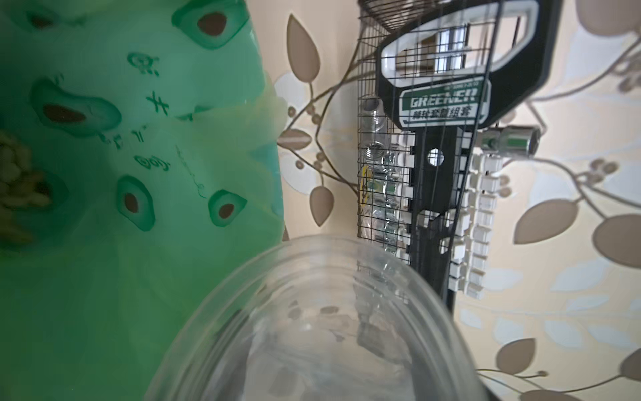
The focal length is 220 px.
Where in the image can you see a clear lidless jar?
(312, 329)

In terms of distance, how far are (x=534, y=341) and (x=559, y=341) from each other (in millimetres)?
35

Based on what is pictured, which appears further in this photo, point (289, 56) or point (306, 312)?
point (289, 56)

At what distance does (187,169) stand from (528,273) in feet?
1.666

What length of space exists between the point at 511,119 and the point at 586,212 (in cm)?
16.1

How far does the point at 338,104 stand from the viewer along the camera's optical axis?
1.185 feet

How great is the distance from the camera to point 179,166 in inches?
8.47

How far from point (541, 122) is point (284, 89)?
1.205 ft

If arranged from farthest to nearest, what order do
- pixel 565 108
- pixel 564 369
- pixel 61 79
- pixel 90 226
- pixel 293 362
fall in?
pixel 564 369
pixel 565 108
pixel 90 226
pixel 61 79
pixel 293 362

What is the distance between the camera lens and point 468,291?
0.207 m

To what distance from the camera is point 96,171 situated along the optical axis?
23.4cm

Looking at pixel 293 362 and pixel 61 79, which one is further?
pixel 61 79

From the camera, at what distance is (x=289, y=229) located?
0.495 meters

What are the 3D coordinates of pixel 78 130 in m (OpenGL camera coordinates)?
(-0.237, 0.059, -0.214)

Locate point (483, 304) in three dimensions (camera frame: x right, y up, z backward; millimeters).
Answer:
(291, -187, -415)

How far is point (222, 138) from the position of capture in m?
0.190

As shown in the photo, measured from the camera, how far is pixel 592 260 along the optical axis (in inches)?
12.90

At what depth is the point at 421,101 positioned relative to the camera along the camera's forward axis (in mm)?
198
